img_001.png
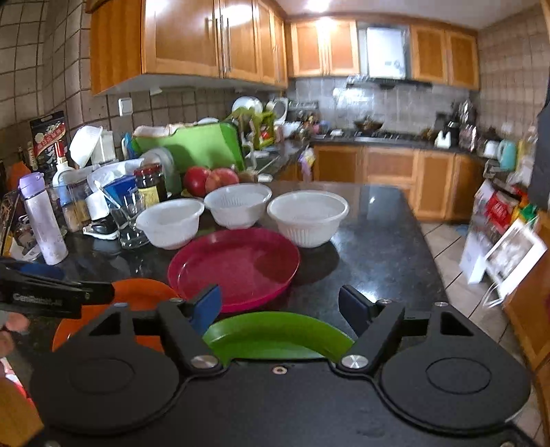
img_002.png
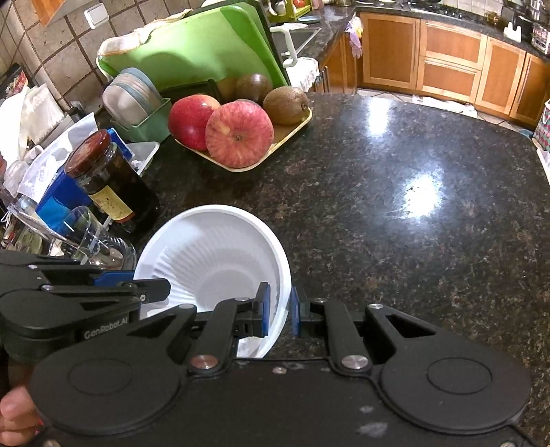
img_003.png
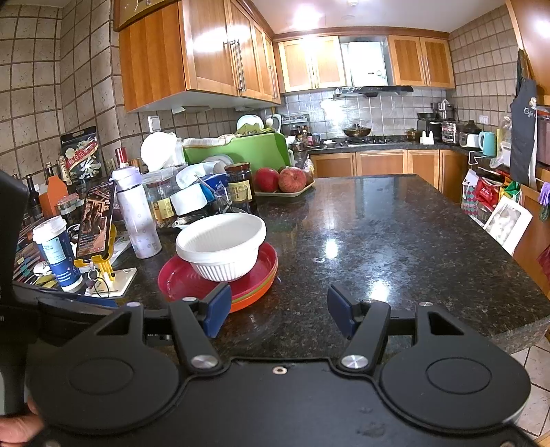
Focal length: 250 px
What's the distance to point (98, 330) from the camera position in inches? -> Depth: 2.4 inches.
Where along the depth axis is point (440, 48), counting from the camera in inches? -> Approximately 81.0 inches.
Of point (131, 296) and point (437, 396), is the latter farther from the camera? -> No
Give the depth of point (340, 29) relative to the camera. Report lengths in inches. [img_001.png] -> 81.0 inches or so.
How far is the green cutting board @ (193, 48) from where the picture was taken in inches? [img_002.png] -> Around 13.9 inches.
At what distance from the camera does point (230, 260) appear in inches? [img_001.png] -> That's 15.0 inches.
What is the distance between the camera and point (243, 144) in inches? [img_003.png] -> It's roughly 34.0 inches from the lens.
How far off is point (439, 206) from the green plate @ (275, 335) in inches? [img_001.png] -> It comes to 107.1 inches.
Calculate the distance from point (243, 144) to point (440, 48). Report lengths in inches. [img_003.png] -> I get 116.7 inches.
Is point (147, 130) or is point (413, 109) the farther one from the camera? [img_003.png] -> Point (413, 109), it's more distant.
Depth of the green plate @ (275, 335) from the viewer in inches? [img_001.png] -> The green plate @ (275, 335) sits about 9.6 inches away.
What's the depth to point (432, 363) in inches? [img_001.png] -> The depth is 1.9 inches.
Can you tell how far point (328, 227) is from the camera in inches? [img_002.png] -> Looks like 9.7 inches.
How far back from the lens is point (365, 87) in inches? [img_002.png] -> The depth is 80.9 inches.
